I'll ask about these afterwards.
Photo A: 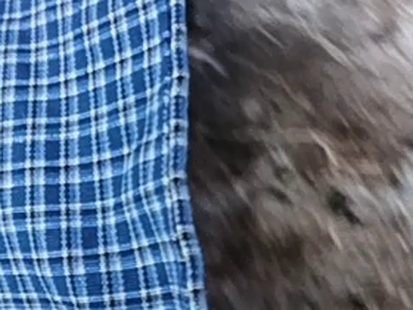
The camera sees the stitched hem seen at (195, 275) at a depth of 3.7 inches.
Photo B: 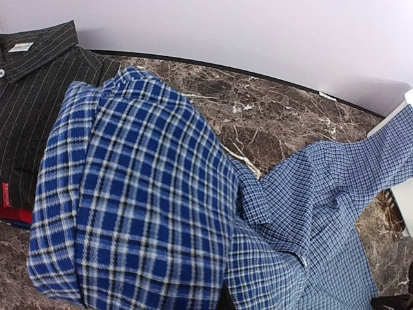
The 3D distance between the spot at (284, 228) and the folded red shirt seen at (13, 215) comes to 11.4 inches.
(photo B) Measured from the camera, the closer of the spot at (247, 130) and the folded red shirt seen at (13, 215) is the folded red shirt seen at (13, 215).
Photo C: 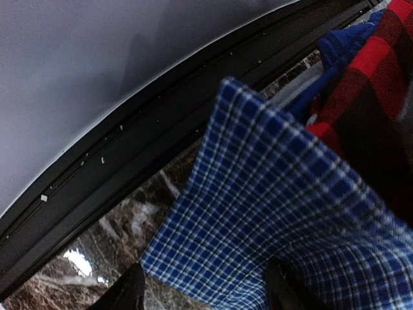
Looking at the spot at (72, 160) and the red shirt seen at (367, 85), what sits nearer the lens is the red shirt seen at (367, 85).
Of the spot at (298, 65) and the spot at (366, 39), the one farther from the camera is the spot at (298, 65).
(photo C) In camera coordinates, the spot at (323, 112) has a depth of 2.7 inches.
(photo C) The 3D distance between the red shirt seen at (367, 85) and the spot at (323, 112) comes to 1.1 inches.
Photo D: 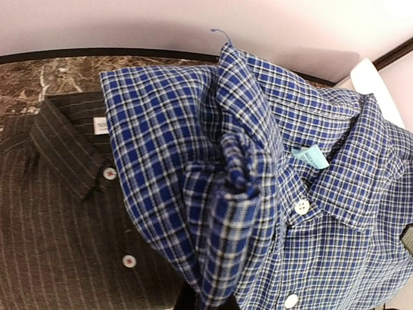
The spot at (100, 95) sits 8.7 inches from the camera.
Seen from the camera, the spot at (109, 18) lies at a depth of 11.7 inches.
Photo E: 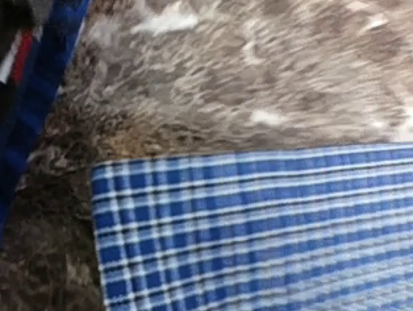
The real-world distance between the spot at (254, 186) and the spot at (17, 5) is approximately 3.1 inches.
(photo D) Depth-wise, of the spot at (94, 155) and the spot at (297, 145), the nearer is the spot at (297, 145).
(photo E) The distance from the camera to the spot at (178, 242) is 4.6 inches.
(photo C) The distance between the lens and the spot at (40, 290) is 3.7 inches.
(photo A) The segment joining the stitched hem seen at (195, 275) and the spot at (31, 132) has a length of 1.9 inches.
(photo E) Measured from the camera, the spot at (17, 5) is 2.6 inches away.
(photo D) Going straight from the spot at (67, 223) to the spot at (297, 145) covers 7.8 inches.
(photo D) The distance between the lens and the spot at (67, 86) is 11.8 inches.
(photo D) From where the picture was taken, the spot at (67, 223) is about 6.5 inches away.
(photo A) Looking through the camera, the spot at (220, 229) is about 4.0 inches away.
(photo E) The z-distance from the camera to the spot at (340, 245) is 5.0 inches.
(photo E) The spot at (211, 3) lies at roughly 5.4 inches from the camera.
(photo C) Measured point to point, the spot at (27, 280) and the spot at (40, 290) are 0.4 inches apart.
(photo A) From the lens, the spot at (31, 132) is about 4.2 inches away.
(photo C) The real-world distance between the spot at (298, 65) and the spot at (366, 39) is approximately 2.0 inches.
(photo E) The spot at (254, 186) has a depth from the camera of 4.9 inches.
